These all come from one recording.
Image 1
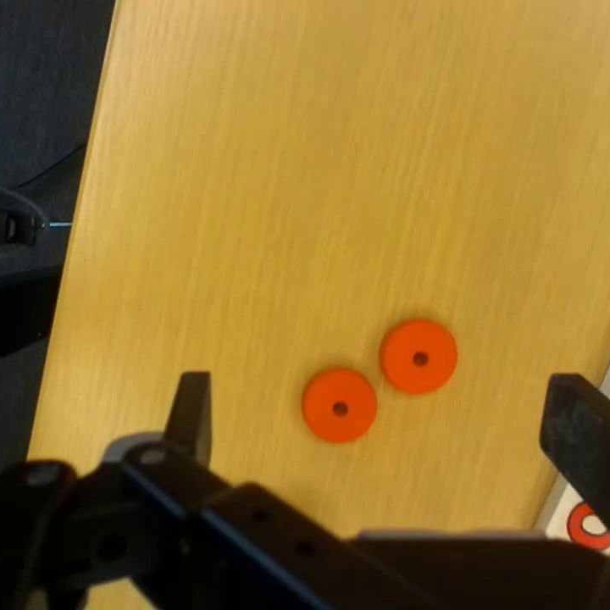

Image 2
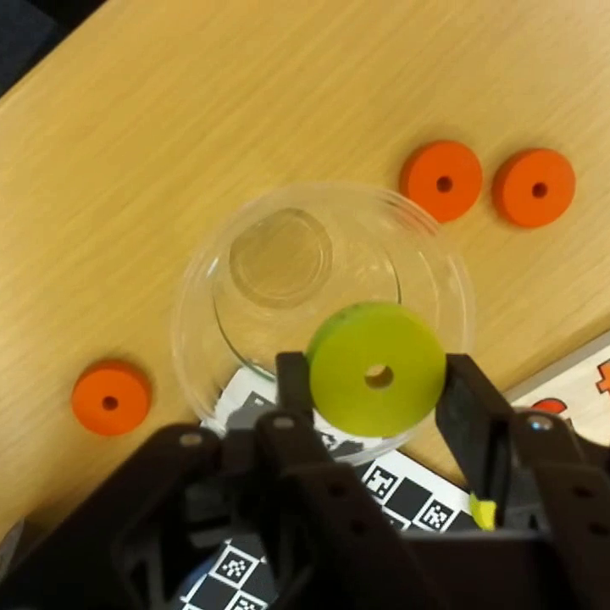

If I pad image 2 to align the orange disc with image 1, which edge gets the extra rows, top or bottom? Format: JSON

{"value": "top"}

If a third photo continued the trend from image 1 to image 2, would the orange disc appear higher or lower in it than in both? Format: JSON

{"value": "higher"}

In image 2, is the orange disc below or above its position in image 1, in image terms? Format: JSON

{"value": "above"}

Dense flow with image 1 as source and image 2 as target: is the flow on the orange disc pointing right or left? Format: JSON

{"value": "right"}

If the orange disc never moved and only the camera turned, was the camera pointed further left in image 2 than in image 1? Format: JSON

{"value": "yes"}

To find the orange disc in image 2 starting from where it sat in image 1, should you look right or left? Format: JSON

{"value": "right"}

